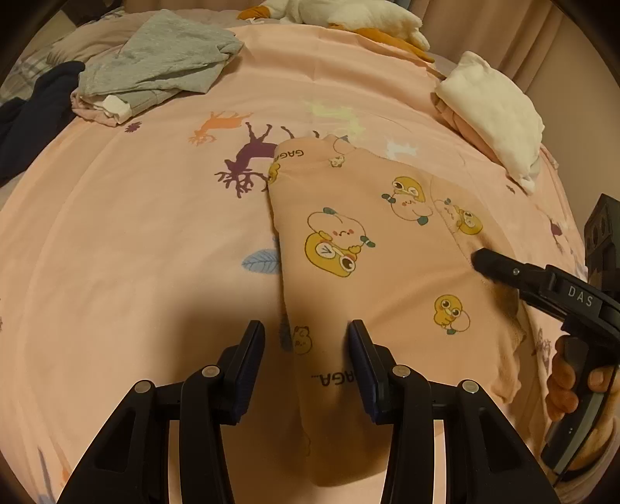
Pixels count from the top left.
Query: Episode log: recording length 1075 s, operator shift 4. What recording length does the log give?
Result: The log gives a recording length of 1075 s.
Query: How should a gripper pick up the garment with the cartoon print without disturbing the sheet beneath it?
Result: Pinch only the garment's edge, then lift gently.
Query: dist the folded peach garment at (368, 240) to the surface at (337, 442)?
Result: 116 millimeters
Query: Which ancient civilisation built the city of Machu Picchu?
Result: Machu Picchu was built by the Inca civilisation.
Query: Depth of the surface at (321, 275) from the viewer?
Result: 128 millimeters
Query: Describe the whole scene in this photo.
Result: A peach garment with cartoon characters printed on it lies folded on a bed covered with a pale peach sheet decorated with animals and leaves. Other pieces of cloth are piled near the far edges, including grey, dark and cream ones. Black gripper fingers reach in from the bottom, and a hand holds another black device at the right.
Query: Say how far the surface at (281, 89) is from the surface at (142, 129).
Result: 207 millimeters
